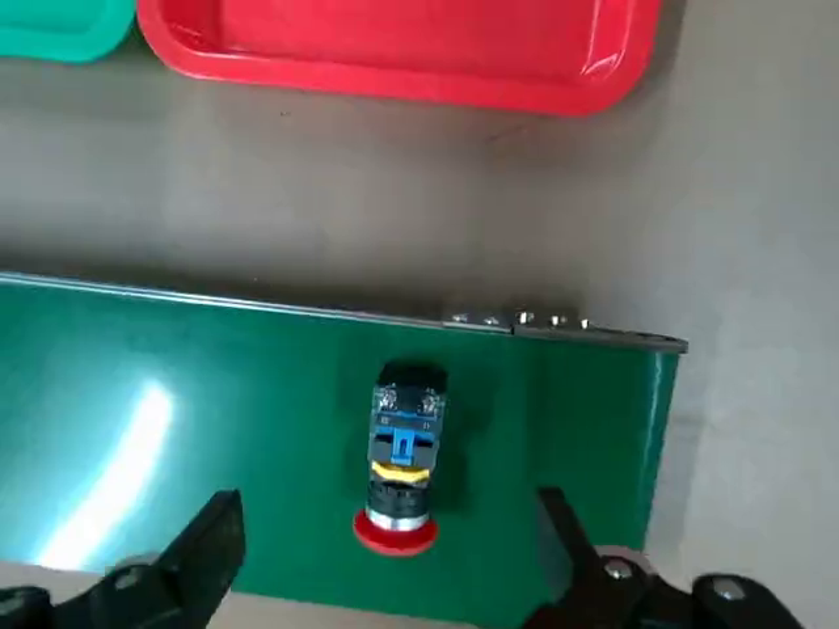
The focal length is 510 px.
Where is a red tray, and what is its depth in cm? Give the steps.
Pixel: (531, 55)
Edges: (160, 57), (649, 57)
Span in the image = 649 - 160 = 489 px
True span: about 24.8 cm
Distance from the camera = focal length * true span / span in the image = 510 * 24.8 / 489 = 25.9 cm
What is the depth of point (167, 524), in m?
0.26
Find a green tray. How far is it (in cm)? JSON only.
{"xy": [147, 400], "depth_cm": 25.0}
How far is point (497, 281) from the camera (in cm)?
29.9
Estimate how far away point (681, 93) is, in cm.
27.8
